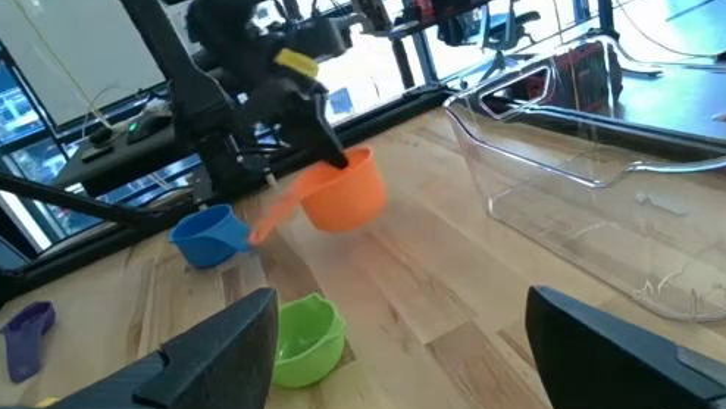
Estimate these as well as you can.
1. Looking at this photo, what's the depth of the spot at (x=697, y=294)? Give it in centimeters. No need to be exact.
I'd say 28 centimeters.
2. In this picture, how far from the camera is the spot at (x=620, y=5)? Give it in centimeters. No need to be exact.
379 centimeters or so.
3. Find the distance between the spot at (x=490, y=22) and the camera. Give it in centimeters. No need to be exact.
Looks like 335 centimeters.
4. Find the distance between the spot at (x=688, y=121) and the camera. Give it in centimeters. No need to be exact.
Roughly 227 centimeters from the viewpoint.
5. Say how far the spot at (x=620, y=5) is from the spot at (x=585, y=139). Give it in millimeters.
Somewhere around 4022 millimeters.
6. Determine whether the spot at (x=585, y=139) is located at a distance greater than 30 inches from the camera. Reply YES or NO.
NO
